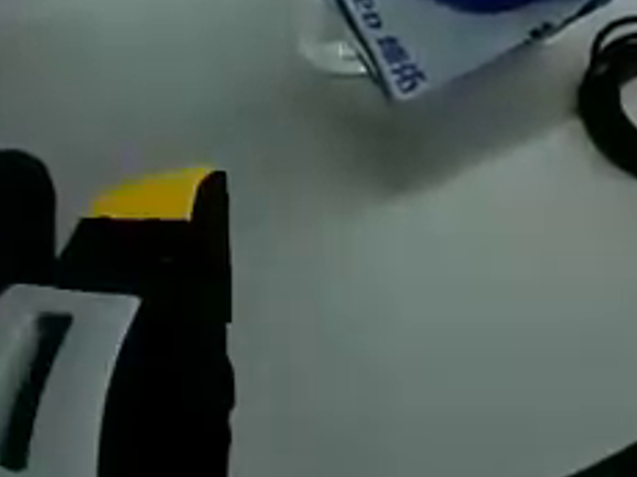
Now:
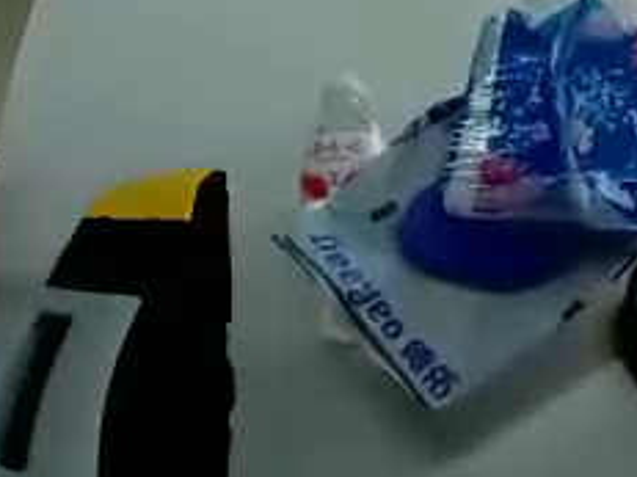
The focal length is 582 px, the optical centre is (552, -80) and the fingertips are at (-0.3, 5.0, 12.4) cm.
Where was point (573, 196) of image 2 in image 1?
out of view
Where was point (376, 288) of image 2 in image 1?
out of view
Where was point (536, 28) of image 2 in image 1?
out of view
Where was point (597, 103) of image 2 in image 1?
out of view
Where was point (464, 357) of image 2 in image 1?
[433, 60]
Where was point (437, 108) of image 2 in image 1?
out of view
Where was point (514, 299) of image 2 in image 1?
[486, 18]
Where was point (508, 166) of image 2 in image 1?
out of view
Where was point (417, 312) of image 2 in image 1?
[397, 15]
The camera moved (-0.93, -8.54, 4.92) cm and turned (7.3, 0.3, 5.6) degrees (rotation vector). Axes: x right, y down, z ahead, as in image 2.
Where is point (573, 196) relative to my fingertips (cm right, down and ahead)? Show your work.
In image 1: out of view, so can't triangulate
Depth by eye ≈ 23.6 cm
Right of the camera ≈ 0.9 cm
Down from the camera ≈ 12.2 cm
Offset = (right, down, depth) − fingertips = (0.9, 12.2, 23.6) − (-0.3, 5.0, 12.4) = (1.2, 7.2, 11.2) cm
Between the fingers? no
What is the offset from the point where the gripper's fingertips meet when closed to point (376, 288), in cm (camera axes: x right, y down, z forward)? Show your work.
In image 1: out of view, so can't triangulate
Depth by eye ≈ 20.3 cm
Right of the camera ≈ -7.5 cm
Down from the camera ≈ 15.6 cm
Offset = (right, down, depth) − fingertips = (-7.5, 15.6, 20.3) − (-0.3, 5.0, 12.4) = (-7.2, 10.6, 7.9) cm
Between the fingers? no
